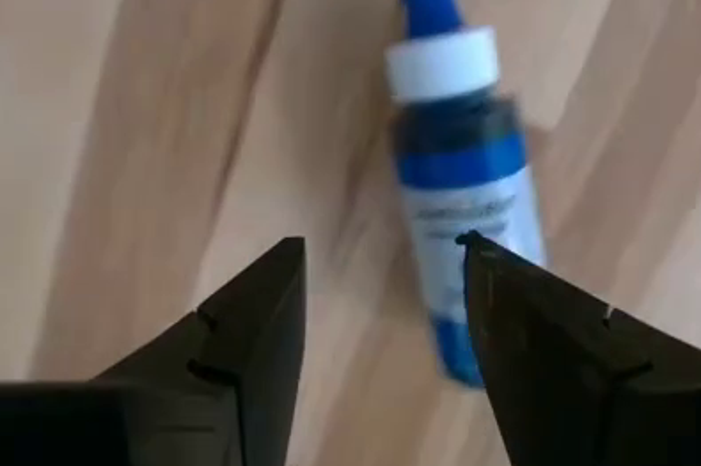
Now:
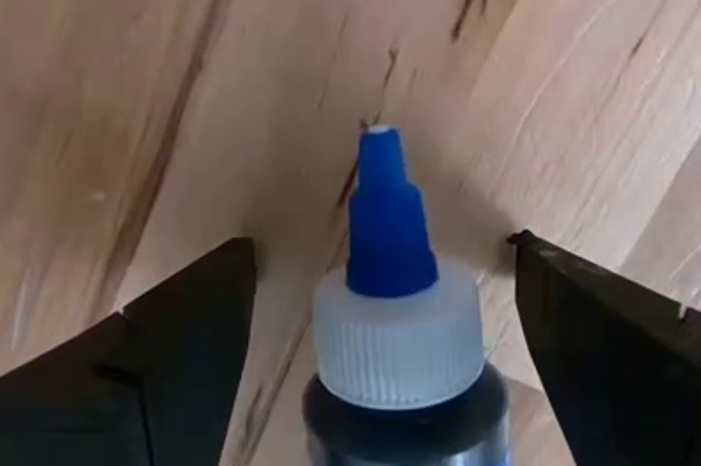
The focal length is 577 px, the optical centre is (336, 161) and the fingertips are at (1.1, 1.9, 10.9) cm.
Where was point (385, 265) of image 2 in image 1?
[432, 16]
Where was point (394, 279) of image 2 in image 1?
[438, 23]
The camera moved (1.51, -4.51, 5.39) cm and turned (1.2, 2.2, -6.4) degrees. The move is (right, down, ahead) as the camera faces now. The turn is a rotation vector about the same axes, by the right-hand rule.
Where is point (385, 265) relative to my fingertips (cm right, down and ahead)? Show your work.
Match in image 1: (432, 16)
Lens distortion: small
Corrected for the turn = (432, 16) rotated by (-1.2, -2.2, 6.4) degrees = (424, 40)
Shift in y = 40 - 265 = -225 px
Pixels from centre = 40 - 161 = -121 px
Depth = (focal length × move down - pixels from centre × move ahead) / shift = (577 × (-4.51) - (-121) × 5.39) / (-225) = (-2602.27 - (-652.19)) / (-225) = -1950.08 / (-225) = 8.7 cm
Right of the camera = (x - centre x) × depth / focal length = (385 - 336) × 8.7 / 577 = 0.7 cm
Down from the camera = (y - centre y) × depth / focal length = (265 - 161) × 8.7 / 577 = 1.6 cm
Offset = (right, down, depth) - fingertips = (0.7, 1.6, 8.7) - (1.1, 1.9, 10.9) = (-0.4, -0.3, -2.2) cm
If I closed now, would that point be between the fingertips? maybe
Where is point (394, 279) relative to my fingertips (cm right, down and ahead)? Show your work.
Match in image 1: (438, 23)
Lens distortion: small
Corrected for the turn = (438, 23) rotated by (-1.2, -2.2, 6.4) degrees = (429, 47)
Shift in y = 47 - 279 = -232 px
Pixels from centre = 47 - 161 = -114 px
Depth = (focal length × move down - pixels from centre × move ahead) / shift = (577 × (-4.51) - (-114) × 5.39) / (-232) = (-2602.27 - (-614.46)) / (-232) = -1987.81 / (-232) = 8.6 cm
Right of the camera = (x - centre x) × depth / focal length = (394 - 336) × 8.6 / 577 = 0.9 cm
Down from the camera = (y - centre y) × depth / focal length = (279 - 161) × 8.6 / 577 = 1.8 cm
Offset = (right, down, depth) - fingertips = (0.9, 1.8, 8.6) - (1.1, 1.9, 10.9) = (-0.2, -0.1, -2.3) cm
If I closed now, would that point be between the fingertips? yes
